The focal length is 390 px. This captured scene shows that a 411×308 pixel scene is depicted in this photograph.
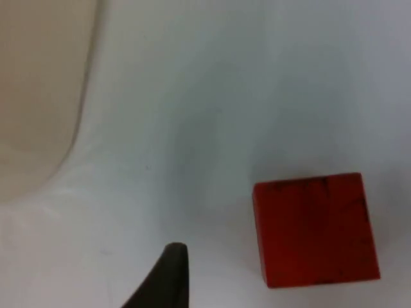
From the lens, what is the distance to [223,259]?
223mm

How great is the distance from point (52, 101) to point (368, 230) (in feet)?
0.621

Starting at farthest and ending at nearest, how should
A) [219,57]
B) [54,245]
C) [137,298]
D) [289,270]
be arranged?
[219,57] → [54,245] → [289,270] → [137,298]

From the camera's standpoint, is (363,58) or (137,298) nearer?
(137,298)

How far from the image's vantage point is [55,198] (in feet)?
0.789

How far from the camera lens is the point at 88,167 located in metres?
0.244

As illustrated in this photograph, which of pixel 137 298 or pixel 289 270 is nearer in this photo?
pixel 137 298

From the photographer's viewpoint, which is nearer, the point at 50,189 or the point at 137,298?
the point at 137,298

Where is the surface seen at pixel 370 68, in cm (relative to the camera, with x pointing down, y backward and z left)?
(-6.0, -24.4, -10.2)

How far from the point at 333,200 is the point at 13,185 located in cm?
18.5

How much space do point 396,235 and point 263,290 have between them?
3.14 inches

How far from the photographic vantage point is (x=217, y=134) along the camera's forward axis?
24.2 centimetres

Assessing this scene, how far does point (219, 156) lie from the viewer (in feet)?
0.782

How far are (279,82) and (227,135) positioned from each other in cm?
4.7

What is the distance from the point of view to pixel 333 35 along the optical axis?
252 millimetres

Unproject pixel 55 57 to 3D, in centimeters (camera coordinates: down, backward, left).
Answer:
(-6.6, -23.9, 9.0)

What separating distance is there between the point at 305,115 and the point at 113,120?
0.120 m

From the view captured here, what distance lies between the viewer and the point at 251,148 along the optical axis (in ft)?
0.781

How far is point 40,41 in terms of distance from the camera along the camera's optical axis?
0.238 m

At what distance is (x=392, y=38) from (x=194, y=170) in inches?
5.88

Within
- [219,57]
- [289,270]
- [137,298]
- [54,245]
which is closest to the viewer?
[137,298]

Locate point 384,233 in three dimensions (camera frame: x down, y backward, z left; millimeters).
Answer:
(38, -219, -100)

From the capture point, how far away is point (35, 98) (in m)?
0.238
